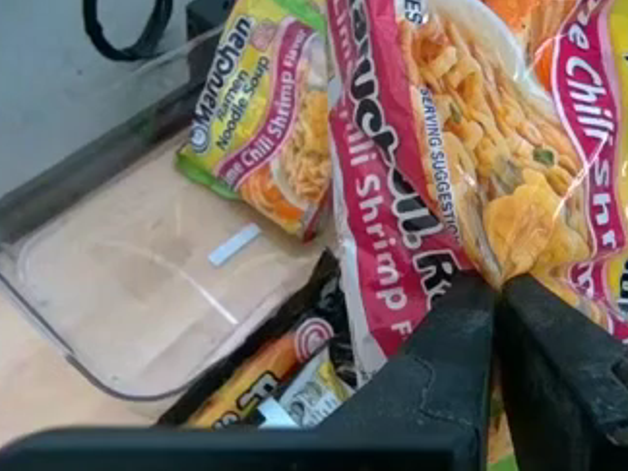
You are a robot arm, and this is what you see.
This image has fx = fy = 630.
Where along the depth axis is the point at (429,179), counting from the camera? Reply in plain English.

The scene depth at the point at (429,179) is 10 cm.

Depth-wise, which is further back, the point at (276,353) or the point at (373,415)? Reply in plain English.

Between the point at (373,415) and the point at (276,353), the one that lies farther from the camera is the point at (276,353).

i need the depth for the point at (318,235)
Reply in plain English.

The image puts the point at (318,235) at a depth of 44 cm.

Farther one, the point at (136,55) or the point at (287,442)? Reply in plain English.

Of the point at (136,55) and the point at (287,442), the camera is farther from the point at (136,55).

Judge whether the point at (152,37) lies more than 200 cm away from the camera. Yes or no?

no

